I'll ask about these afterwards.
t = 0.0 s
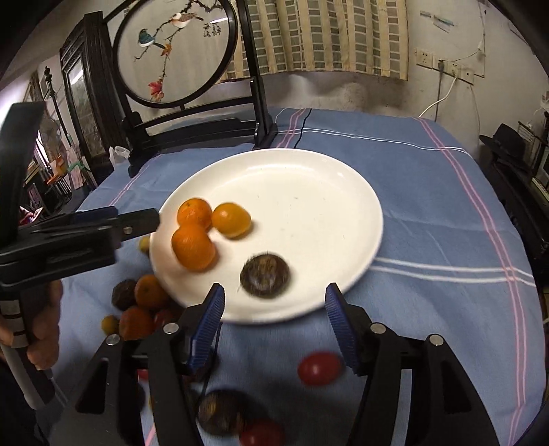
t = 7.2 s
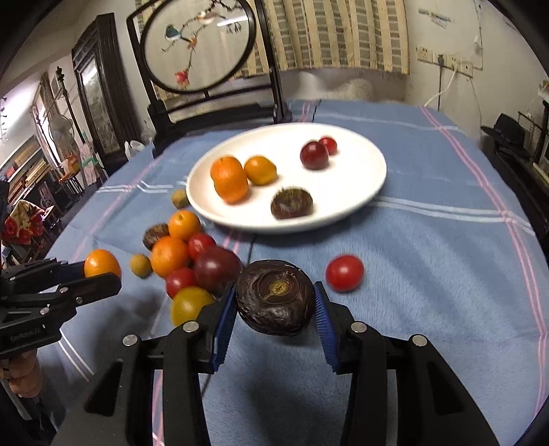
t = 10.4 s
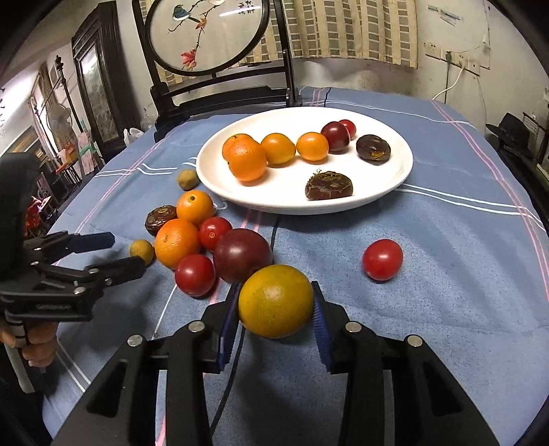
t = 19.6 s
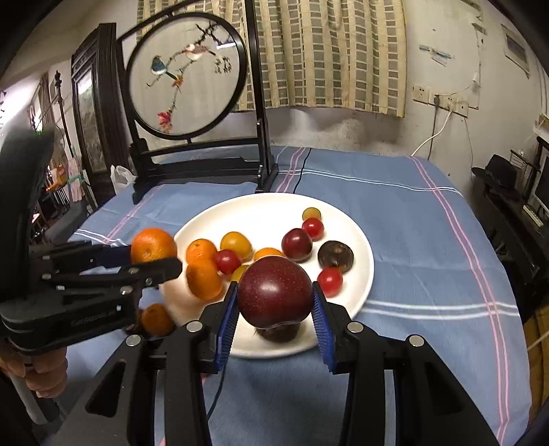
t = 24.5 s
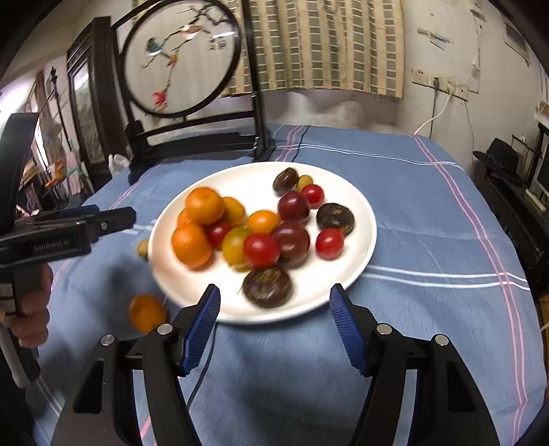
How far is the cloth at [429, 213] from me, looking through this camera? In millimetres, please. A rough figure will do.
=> 247 mm
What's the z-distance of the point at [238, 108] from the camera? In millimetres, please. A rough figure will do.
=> 956 mm
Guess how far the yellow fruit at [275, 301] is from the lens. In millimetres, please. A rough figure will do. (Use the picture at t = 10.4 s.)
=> 92 mm
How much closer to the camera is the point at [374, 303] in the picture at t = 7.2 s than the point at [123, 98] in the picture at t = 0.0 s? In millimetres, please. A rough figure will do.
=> 189 mm
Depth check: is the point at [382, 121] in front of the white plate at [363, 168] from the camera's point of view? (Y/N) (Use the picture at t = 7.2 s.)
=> N
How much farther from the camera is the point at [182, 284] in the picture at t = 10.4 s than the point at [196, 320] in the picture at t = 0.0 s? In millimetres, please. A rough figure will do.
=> 56 mm
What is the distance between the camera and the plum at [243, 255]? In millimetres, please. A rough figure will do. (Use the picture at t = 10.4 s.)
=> 132 mm
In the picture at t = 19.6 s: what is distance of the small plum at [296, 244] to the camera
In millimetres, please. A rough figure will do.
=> 247 mm
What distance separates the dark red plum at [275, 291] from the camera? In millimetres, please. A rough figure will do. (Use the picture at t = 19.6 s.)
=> 95 mm
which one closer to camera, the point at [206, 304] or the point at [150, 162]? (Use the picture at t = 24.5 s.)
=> the point at [206, 304]
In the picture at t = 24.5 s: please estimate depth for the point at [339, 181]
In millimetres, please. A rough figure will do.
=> 269 mm
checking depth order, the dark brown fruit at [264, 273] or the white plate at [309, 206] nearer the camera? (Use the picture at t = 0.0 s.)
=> the dark brown fruit
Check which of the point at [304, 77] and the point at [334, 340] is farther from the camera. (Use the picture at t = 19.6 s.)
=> the point at [304, 77]
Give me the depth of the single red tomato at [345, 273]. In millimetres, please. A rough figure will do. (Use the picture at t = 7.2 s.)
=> 147 mm
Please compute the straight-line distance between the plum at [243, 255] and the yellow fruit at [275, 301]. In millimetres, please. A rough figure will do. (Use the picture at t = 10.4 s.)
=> 48 mm
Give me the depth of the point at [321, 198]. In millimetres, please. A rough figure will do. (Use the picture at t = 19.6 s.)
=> 386 mm
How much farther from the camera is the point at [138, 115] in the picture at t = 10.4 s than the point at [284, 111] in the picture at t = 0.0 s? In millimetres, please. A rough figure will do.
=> 673 mm
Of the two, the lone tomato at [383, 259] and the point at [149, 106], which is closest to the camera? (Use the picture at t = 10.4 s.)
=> the lone tomato at [383, 259]
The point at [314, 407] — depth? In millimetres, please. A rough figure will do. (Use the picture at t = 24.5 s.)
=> 112 mm
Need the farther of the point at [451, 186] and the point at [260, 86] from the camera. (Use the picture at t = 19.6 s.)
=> the point at [451, 186]
